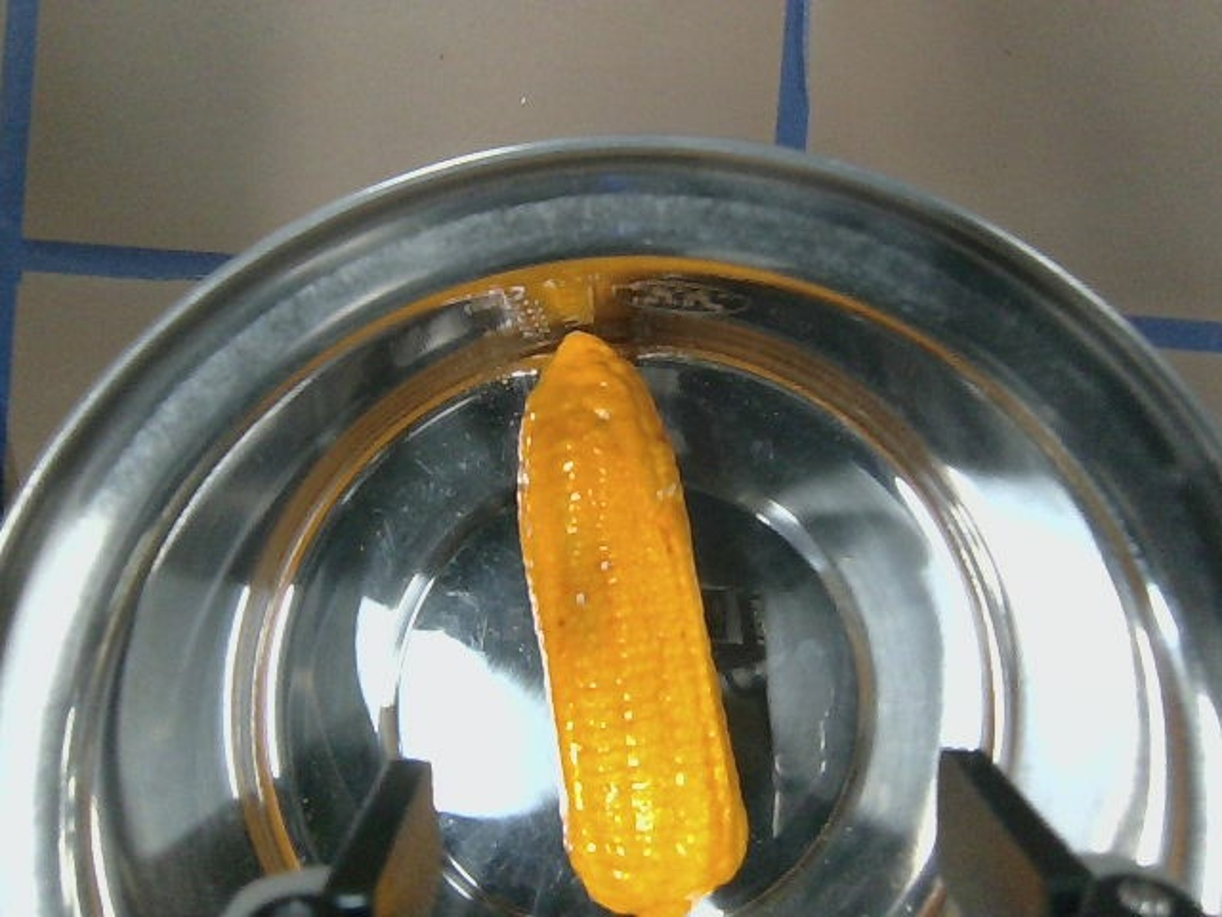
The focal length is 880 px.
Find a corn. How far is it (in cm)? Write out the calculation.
Location: (652, 807)
Endpoints: (541, 640), (701, 609)
Apparent size = √((701 - 541)² + (640 - 609)²) = 163 px
Physical size ≈ 3.8 cm
Depth = focal length × physical size / apparent size = 880 × 3.8 / 163 = 20.5 cm
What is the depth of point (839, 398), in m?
0.219
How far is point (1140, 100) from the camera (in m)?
0.281
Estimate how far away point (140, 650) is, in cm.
17.8
